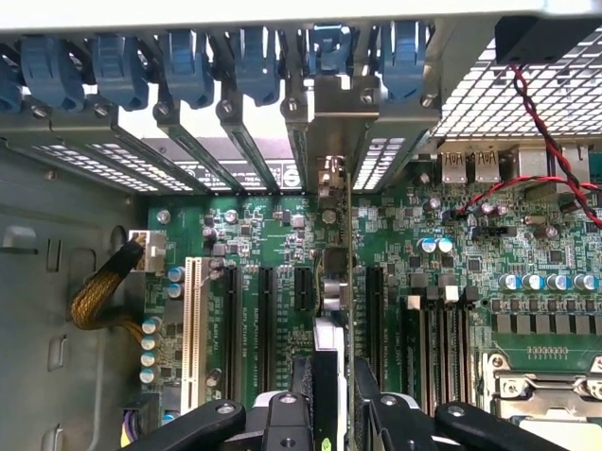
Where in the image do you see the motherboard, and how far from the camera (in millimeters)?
(528,244), 213 millimeters

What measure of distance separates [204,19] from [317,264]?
15.9 centimetres

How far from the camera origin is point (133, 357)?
22.1 cm

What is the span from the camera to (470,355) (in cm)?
20.6

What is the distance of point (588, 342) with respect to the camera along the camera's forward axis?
0.669 ft

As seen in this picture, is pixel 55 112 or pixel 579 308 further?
pixel 579 308

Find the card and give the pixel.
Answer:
[349, 282]

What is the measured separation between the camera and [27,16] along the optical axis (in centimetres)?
7.9

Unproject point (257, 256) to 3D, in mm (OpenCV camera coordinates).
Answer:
(-26, 19, 222)

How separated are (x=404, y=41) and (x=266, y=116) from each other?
4.6 centimetres

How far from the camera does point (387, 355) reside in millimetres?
210

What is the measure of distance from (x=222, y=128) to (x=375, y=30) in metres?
0.054

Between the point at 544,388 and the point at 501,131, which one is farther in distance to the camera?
the point at 544,388

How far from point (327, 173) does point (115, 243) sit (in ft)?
0.412

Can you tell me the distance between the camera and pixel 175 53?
0.332 feet

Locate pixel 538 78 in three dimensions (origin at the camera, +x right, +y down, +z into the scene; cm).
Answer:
(8.0, -5.0, 12.6)

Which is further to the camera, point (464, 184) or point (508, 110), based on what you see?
point (464, 184)

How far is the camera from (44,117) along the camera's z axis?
0.119 m

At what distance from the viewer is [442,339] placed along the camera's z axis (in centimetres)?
20.7
